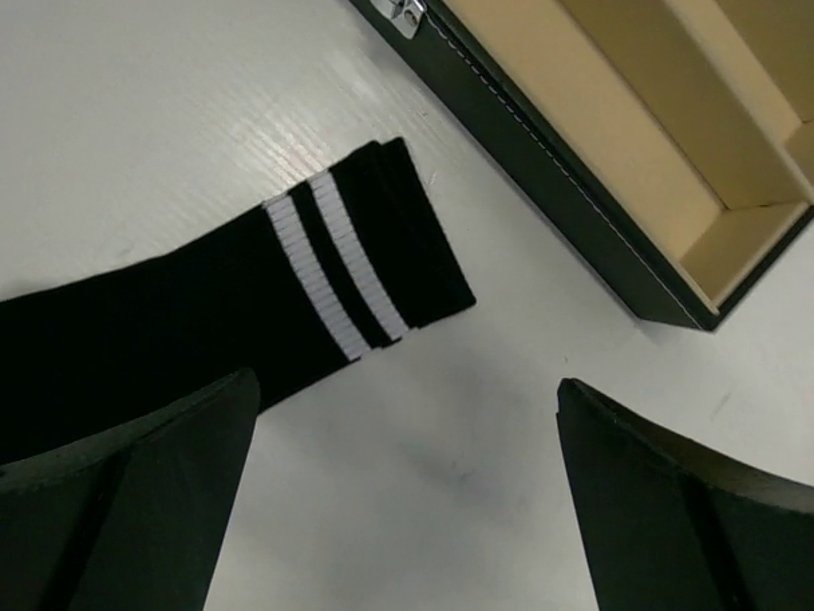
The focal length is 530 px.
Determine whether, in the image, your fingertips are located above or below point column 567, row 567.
above

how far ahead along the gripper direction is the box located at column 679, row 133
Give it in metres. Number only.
0.125

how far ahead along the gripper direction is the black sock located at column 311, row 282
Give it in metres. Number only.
0.066

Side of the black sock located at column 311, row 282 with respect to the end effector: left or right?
left

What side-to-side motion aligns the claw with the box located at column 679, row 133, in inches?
right 4.4

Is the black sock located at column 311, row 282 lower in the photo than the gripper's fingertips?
no

